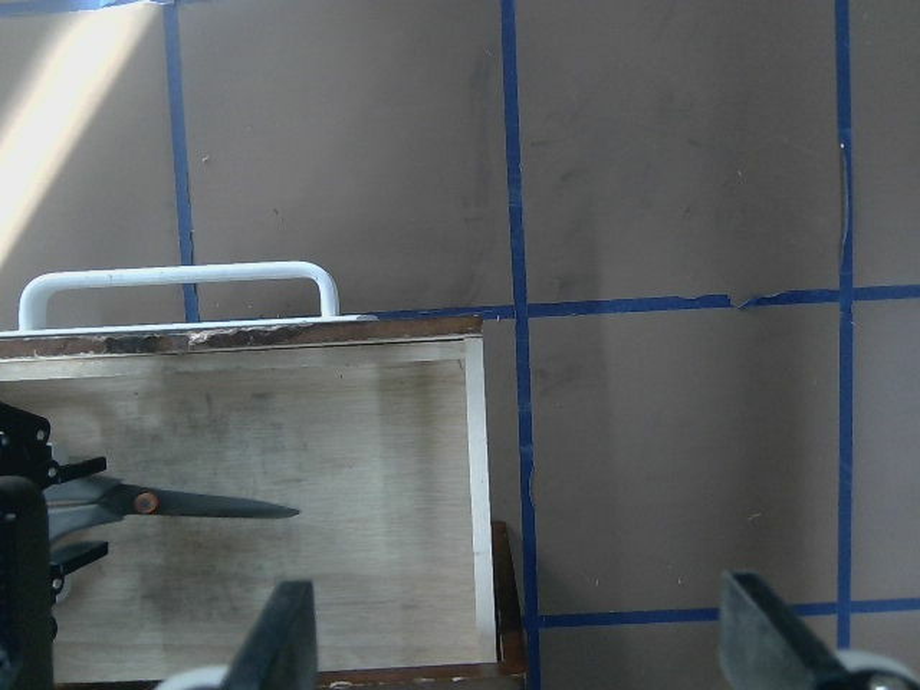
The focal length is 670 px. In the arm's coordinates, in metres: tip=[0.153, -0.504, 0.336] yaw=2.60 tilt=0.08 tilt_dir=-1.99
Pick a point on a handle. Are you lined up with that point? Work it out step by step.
Handle: pixel (33, 302)
Going straight down, the gripper lands at: (493, 452)
Offset right in the picture ≈ -0.238 m
Offset up in the picture ≈ 0.081 m
Picture right, in the arm's axes = (cos(yaw), sin(yaw)) = (cos(2.60), sin(2.60)) = (-0.857, 0.516)
Picture up, in the arm's axes = (-sin(yaw), cos(yaw)) = (-0.516, -0.857)
Move = offset right × picture right + offset up × picture up = -0.238 × (-0.857, 0.516) + 0.081 × (-0.516, -0.857) = (0.162, -0.192) m
New position = tip + move = (0.153, -0.504) + (0.162, -0.192) = (0.315, -0.696) m
Length of the move = √(0.162² + (-0.192)²) = 0.251 m
Lined up (within 0.02 m)? 0.251 ≥ 0.02, so no
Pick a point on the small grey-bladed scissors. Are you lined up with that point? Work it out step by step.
Small grey-bladed scissors: pixel (88, 502)
Going straight down, the gripper lands at: (493, 452)
Offset right in the picture ≈ -0.222 m
Offset up in the picture ≈ -0.029 m
Picture right, in the arm's axes = (cos(yaw), sin(yaw)) = (cos(2.60), sin(2.60)) = (-0.857, 0.516)
Picture up, in the arm's axes = (-sin(yaw), cos(yaw)) = (-0.516, -0.857)
Move = offset right × picture right + offset up × picture up = -0.222 × (-0.857, 0.516) + (-0.029) × (-0.516, -0.857) = (0.205, -0.090) m
New position = tip + move = (0.153, -0.504) + (0.205, -0.090) = (0.358, -0.594) m
Length of the move = √(0.205² + (-0.090)²) = 0.224 m
Lined up (within 0.02 m)? 0.224 ≥ 0.02, so no
